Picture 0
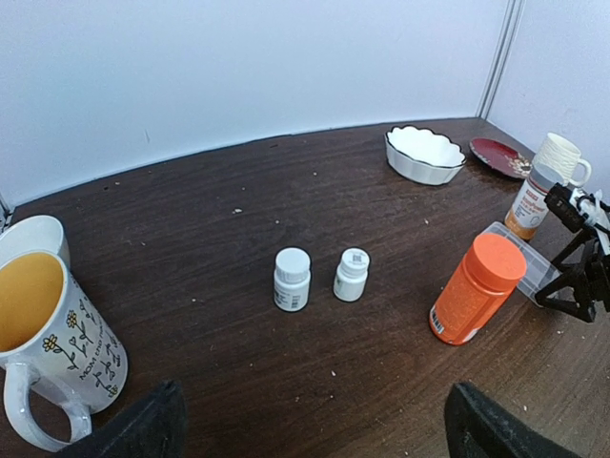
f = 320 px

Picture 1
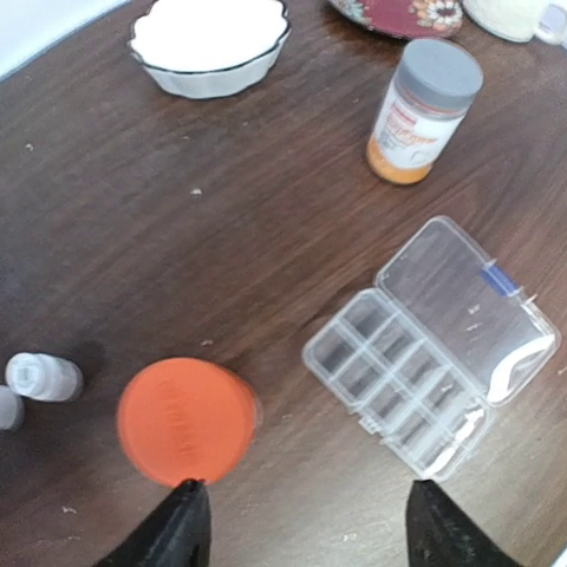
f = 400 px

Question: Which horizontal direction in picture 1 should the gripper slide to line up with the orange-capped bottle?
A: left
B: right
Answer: A

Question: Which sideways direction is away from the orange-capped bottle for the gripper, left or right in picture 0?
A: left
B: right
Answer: A

